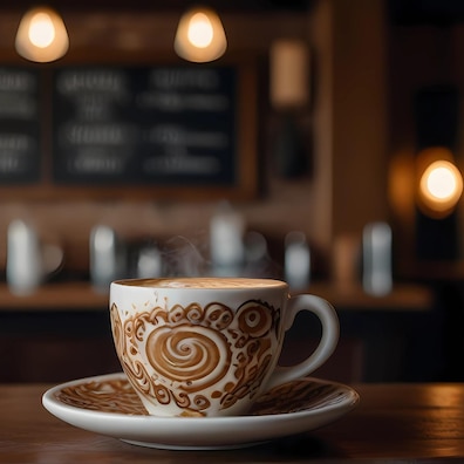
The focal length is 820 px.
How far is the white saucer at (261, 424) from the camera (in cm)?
73.8
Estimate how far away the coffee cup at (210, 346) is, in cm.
77.8
